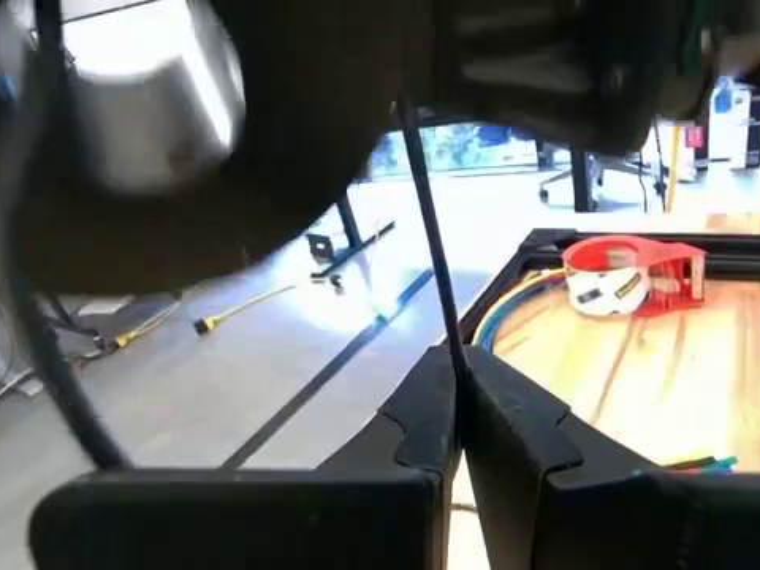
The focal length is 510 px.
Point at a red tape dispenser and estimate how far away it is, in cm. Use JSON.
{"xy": [635, 274], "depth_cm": 50.5}
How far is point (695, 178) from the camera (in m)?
2.792
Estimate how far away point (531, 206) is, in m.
3.085
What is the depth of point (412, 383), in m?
0.085
